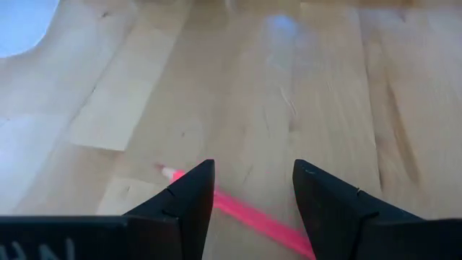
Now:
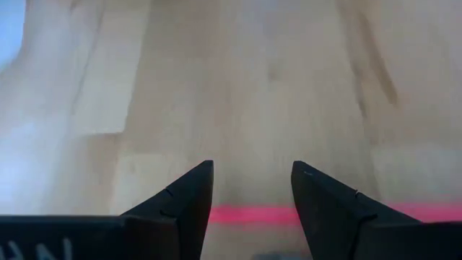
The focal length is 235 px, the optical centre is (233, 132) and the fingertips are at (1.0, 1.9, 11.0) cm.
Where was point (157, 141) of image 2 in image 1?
[157, 163]
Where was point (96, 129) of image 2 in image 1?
[95, 143]
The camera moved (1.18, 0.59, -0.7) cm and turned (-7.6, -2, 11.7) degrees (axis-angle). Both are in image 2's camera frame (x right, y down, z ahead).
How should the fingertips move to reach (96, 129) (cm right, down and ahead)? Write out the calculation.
Same point in image 1: (95, 143)
Lens distortion: small
Without the rotation = (95, 143) rotated by (7.6, 2, -11.7) degrees = (108, 138)
Shift in x = 108 − 96 = 12 px
Pixels from centre = 108 − 233 = -125 px
Depth = (focal length × move right − pixels from centre × move ahead) / shift = (235 × 1.18 − (-125) × (-0.7)) / 12 = (277.3 − 87.5) / 12 = 189.8 / 12 = 15.8 cm
Right of the camera = (x − centre x) × depth / focal length = (96 − 233) × 15.8 / 235 = -9.2 cm
Down from the camera = (y − centre y) × depth / focal length = (129 − 132) × 15.8 / 235 = -0.2 cm
From the fingertips = (right, down, depth) − fingertips = (-9.2, -0.2, 15.8) − (1.0, 1.9, 11.0) = (-10.2, -2.1, 4.8) cm
Between the fingers? no
